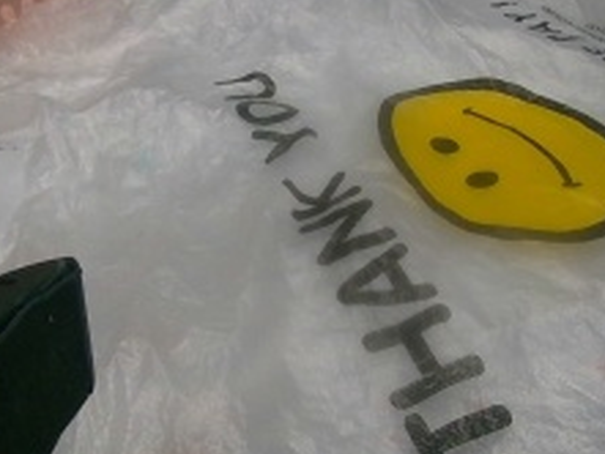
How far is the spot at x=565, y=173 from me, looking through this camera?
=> approx. 214 millimeters
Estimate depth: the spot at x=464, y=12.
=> approx. 294 millimeters
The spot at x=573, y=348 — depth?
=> approx. 159 millimeters
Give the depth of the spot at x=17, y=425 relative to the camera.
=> approx. 73 millimeters
